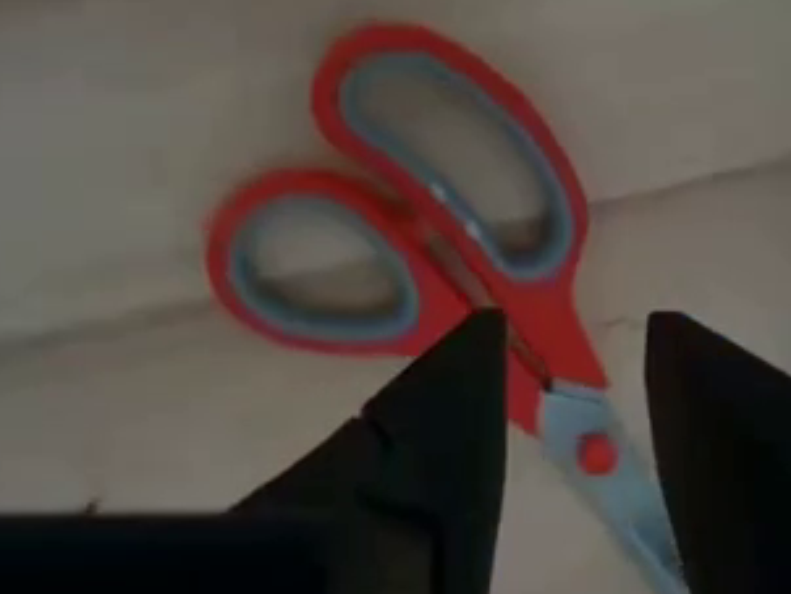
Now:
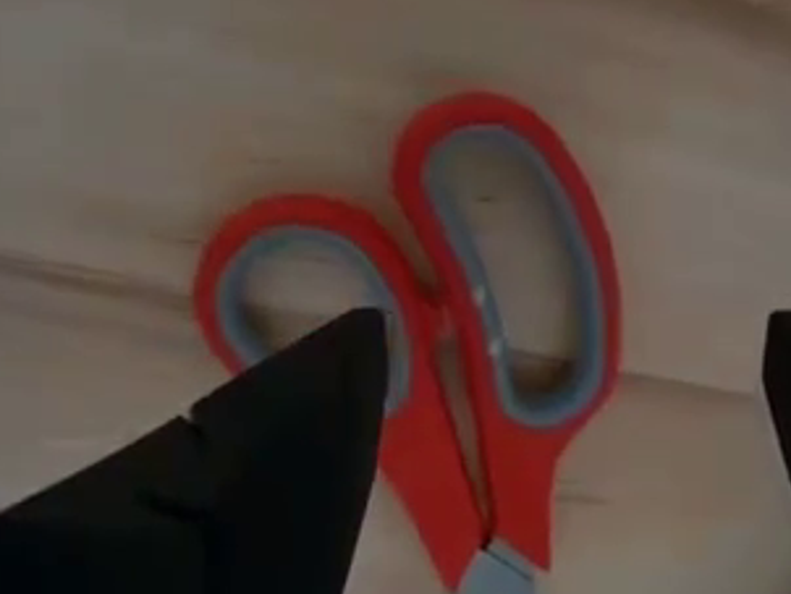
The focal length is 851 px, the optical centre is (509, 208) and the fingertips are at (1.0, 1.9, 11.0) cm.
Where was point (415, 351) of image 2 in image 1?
[408, 258]
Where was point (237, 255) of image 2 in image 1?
[232, 249]
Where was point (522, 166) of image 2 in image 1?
[427, 75]
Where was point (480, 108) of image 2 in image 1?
[366, 41]
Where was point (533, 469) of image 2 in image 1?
[555, 313]
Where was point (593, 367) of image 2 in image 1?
[565, 216]
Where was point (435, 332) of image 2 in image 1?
[419, 237]
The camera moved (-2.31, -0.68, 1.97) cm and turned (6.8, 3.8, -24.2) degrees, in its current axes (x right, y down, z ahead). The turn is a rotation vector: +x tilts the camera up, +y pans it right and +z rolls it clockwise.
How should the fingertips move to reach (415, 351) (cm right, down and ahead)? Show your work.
Same point in image 1: (408, 258)
Lens distortion: small
Corrected for the turn = (408, 258) rotated by (-6.8, -3.8, 24.2) degrees = (317, 300)
Shift in x = 317 - 415 = -98 px
Pixels from centre = 317 - 509 = -192 px
Depth = (focal length * move right - pixels from centre * move ahead) / shift = (851 * (-2.31) - (-192) * 1.97) / (-98) = (-1965.81 - (-378.24)) / (-98) = -1587.57 / (-98) = 16.2 cm
Right of the camera = (x - centre x) * depth / focal length = (415 - 509) * 16.2 / 851 = -1.8 cm
Down from the camera = (y - centre y) * depth / focal length = (351 - 208) * 16.2 / 851 = 2.7 cm
From the fingertips = (right, down, depth) - fingertips = (-1.8, 2.7, 16.2) - (1.0, 1.9, 11.0) = (-2.8, 0.8, 5.2) cm
Would the fingertips close on that exact spot? no
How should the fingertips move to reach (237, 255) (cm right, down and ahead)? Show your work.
Same point in image 1: (232, 249)
Lens distortion: small
Corrected for the turn = (232, 249) rotated by (-6.8, -3.8, 24.2) degrees = (155, 217)
Shift in x = 155 - 237 = -82 px
Pixels from centre = 155 - 509 = -354 px
Depth = (focal length * move right - pixels from centre * move ahead) / shift = (851 * (-2.31) - (-354) * 1.97) / (-82) = (-1965.81 - (-697.38)) / (-82) = -1268.43 / (-82) = 15.5 cm
Right of the camera = (x - centre x) * depth / focal length = (237 - 509) * 15.5 / 851 = -5.0 cm
Down from the camera = (y - centre y) * depth / focal length = (255 - 208) * 15.5 / 851 = 0.9 cm
From the fingertips = (right, down, depth) - fingertips = (-5.0, 0.9, 15.5) - (1.0, 1.9, 11.0) = (-6.0, -1.0, 4.5) cm
Would the fingertips close on that exact spot? no
